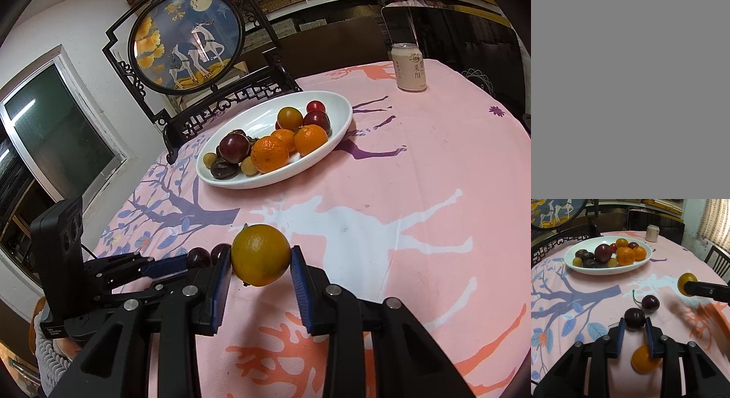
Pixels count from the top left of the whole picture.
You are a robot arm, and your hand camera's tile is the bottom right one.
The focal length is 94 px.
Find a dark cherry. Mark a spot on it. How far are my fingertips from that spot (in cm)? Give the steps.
Where the fingertips would meet: at (634, 320), depth ≈ 13.1 cm
Dark cherry: at (634, 318), depth ≈ 11.6 cm
Ahead = object depth − fingertip depth = 11.6 − 13.1 = -1.5 cm
Right of the fingertips ≈ 0.1 cm
Down from the fingertips ≈ -0.7 cm
Distance = √(ahead² + right² + down²) = √((-1.5)² + 0.1² + (-0.7)²) = 1.7 cm
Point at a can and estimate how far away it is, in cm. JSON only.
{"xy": [652, 233], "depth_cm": 38.8}
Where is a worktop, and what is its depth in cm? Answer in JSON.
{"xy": [665, 268], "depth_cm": 25.2}
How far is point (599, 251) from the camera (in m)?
0.168
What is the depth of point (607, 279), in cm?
19.0
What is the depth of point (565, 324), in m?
0.114
